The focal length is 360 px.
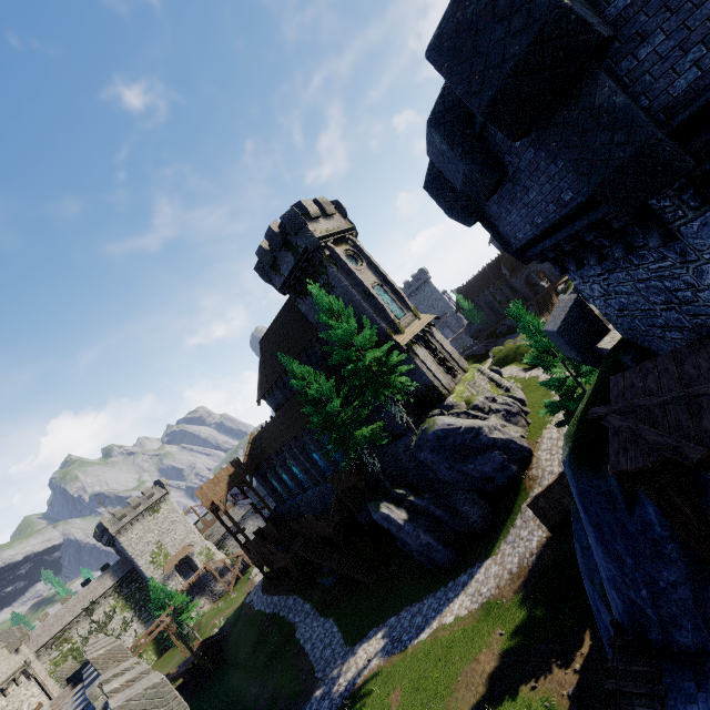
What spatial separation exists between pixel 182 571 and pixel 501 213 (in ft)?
271

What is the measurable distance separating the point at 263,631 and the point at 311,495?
42.4ft

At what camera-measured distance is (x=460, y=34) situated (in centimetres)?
465

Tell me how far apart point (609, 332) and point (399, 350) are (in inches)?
737

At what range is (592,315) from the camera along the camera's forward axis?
10914mm

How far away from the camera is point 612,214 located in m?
5.32

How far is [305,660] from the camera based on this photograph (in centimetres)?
2733

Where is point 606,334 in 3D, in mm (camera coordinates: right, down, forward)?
(7714, -630, 10898)

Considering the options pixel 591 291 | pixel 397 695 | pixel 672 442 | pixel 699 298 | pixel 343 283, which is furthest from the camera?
pixel 343 283

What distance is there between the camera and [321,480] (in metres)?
37.6

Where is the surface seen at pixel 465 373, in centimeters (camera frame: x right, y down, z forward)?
(989, 164, 3180)

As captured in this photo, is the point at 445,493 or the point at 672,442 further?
the point at 445,493

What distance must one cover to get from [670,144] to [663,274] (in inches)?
101

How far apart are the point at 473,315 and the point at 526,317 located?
1955 inches

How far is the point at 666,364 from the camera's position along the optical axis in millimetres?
6344

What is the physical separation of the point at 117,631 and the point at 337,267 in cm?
6702

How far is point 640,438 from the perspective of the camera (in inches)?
207

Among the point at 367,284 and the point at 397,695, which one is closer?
the point at 397,695

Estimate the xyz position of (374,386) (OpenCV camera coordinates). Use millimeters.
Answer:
(1307, 2128, 23891)

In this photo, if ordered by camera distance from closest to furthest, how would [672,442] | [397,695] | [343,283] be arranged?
[672,442] → [397,695] → [343,283]

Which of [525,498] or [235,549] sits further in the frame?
[235,549]

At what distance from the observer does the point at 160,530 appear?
6244 centimetres

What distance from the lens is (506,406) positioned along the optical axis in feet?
89.2
